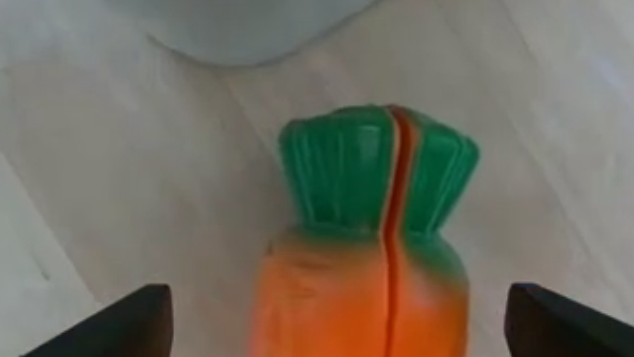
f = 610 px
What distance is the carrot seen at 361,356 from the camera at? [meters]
Roughly 0.092 m.
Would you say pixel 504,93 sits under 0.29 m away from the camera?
yes
